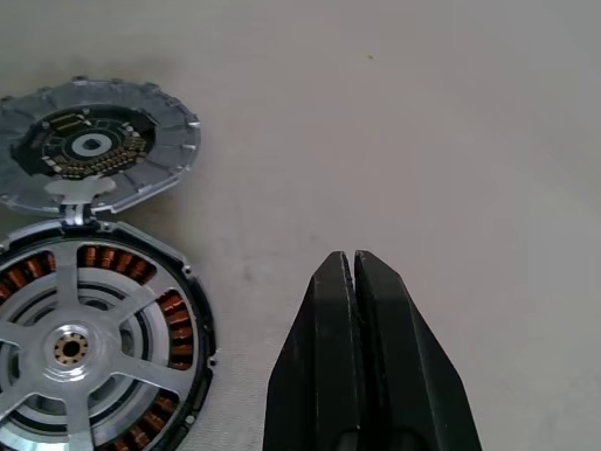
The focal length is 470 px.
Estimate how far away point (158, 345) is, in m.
0.16
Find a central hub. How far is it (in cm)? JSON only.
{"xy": [71, 346], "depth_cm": 15.0}
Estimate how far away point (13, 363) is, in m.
0.14
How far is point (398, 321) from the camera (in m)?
0.07
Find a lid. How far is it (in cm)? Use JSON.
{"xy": [89, 146], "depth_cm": 19.4}
